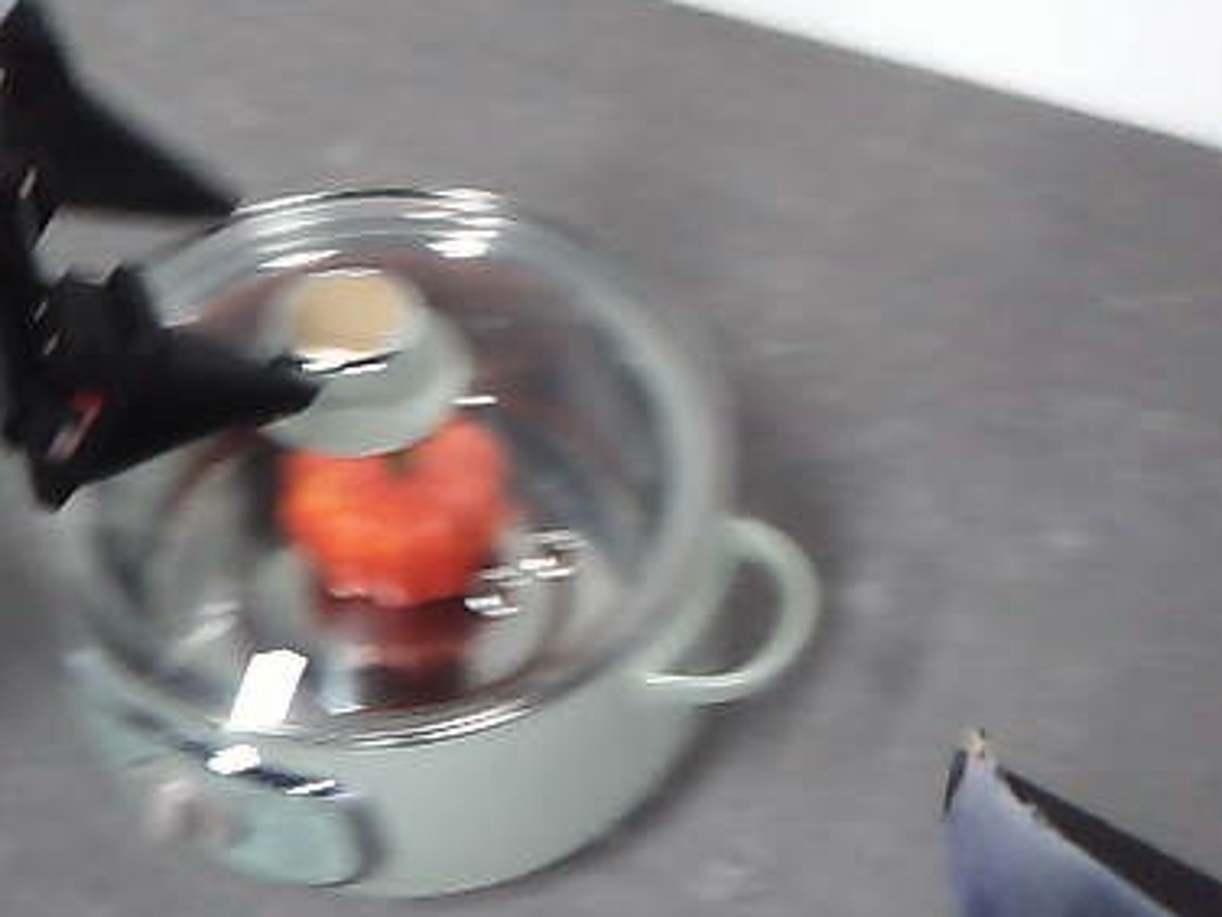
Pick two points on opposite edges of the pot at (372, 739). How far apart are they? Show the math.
Actual span ≈ 24.4 cm
Edge pixels: (78, 704), (706, 376)
Span in pixels = sqrt((706 - 78)^2 + (704 - 376)^2) = 708 px
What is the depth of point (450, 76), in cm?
82.8
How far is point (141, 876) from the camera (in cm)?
55.1
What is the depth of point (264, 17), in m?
0.87
